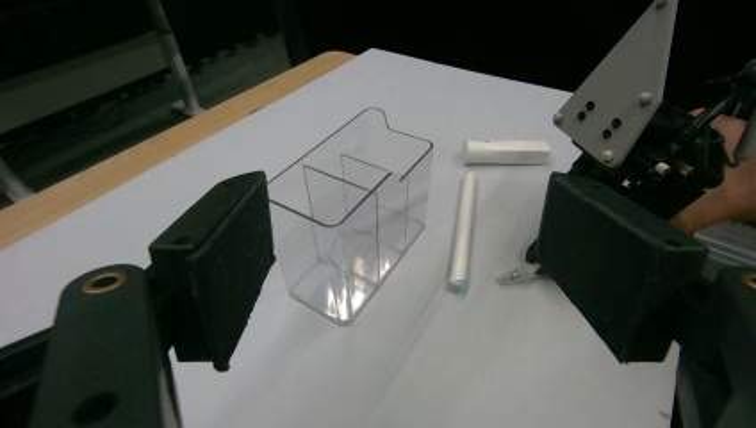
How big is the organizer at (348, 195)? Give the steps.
Actual size ≈ 14.9 cm
Opposite edges: (287, 286), (400, 132)
Apparent size = sqrt((400 - 287)^2 + (286 - 132)^2) = 191 px
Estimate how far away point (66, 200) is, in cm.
42.5
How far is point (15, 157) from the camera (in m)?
1.670
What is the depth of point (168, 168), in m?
0.432
